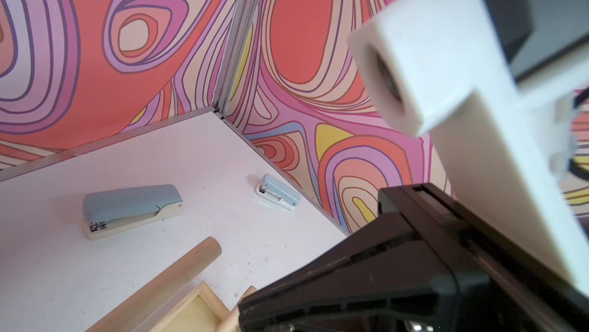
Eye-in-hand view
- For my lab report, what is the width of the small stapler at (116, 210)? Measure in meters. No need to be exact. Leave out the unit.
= 0.07
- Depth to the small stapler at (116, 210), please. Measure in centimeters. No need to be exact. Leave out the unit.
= 38
